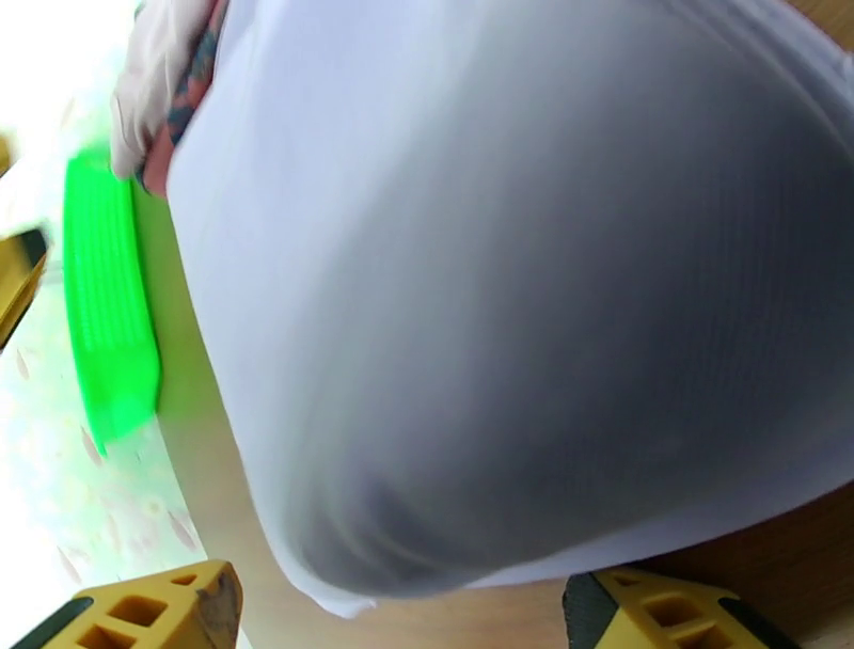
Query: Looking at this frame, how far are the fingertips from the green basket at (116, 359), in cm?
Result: Looks like 41.1 centimeters.
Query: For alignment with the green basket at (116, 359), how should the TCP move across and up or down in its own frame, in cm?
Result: Move 29.8 centimeters to the left and 9.1 centimeters down.
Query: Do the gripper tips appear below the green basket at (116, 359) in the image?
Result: Yes.
